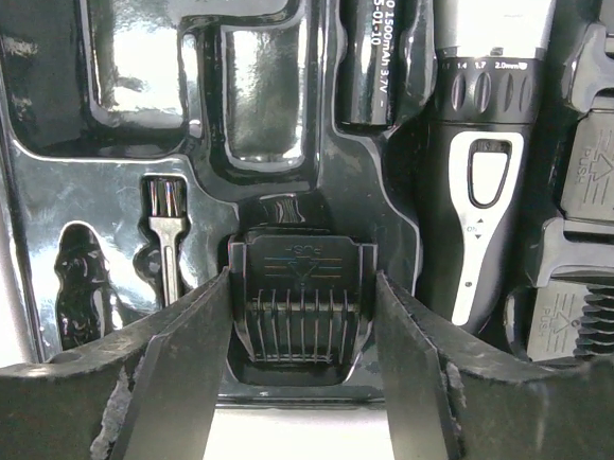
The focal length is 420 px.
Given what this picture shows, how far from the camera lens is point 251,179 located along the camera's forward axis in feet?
0.521

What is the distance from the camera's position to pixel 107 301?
0.154 metres

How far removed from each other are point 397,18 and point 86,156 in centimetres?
10.9

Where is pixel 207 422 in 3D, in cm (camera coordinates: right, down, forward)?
(-2.8, 5.5, 11.9)

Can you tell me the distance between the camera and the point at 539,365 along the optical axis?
164mm

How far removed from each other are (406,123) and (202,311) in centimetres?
8.8

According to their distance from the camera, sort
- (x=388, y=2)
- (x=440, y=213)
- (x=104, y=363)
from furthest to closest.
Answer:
1. (x=440, y=213)
2. (x=388, y=2)
3. (x=104, y=363)

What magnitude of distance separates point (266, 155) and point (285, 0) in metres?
0.058

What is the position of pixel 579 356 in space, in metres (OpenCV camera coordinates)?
(0.110, 0.051, 0.163)

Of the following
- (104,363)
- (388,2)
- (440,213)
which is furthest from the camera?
(440,213)

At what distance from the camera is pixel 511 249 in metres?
0.151

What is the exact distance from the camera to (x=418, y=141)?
0.144 metres

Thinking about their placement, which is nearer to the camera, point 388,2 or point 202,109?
point 388,2

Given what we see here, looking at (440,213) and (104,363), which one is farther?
(440,213)

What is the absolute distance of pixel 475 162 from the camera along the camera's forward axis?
137 millimetres

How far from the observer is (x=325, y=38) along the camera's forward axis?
127 millimetres

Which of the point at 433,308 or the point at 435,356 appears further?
the point at 433,308

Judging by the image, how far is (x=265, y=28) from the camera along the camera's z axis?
0.156m

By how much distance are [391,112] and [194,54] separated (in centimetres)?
7.4

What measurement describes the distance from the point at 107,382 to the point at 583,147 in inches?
6.04

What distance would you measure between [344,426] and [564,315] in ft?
0.317

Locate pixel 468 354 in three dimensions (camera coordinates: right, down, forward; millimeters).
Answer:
(31, 24, 78)

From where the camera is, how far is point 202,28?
0.154 m
